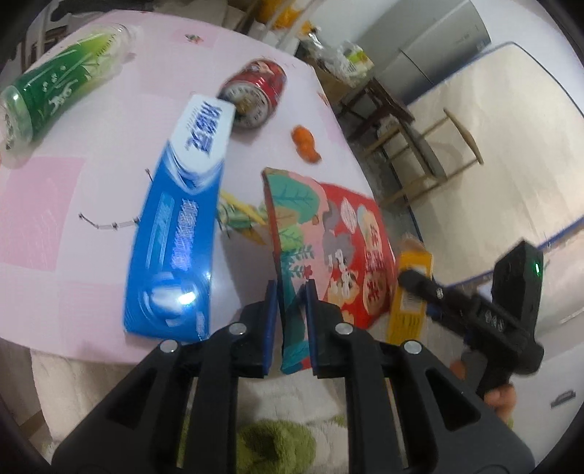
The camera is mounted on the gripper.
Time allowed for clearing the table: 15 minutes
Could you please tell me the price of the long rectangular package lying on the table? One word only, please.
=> Unknown
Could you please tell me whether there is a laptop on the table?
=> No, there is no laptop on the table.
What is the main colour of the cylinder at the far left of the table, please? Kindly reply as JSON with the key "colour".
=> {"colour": "green"}
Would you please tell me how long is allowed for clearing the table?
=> 15 minutes
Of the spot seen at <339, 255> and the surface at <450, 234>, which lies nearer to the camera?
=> spot seen at <339, 255>
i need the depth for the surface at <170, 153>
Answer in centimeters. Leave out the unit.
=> 12.9
